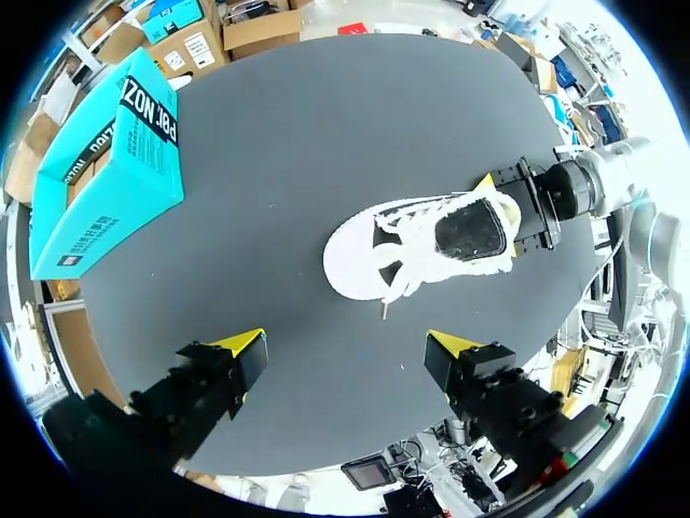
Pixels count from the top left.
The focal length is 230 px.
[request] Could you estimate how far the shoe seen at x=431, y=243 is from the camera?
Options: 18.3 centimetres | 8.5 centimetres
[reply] 18.3 centimetres
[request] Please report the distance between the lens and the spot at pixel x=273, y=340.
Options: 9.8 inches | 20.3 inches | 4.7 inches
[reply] 9.8 inches
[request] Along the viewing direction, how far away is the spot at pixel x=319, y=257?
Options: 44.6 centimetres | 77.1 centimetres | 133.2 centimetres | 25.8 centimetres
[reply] 25.8 centimetres
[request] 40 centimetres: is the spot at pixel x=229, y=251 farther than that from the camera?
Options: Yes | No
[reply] No
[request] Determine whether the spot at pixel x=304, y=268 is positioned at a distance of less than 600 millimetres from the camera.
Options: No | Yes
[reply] Yes
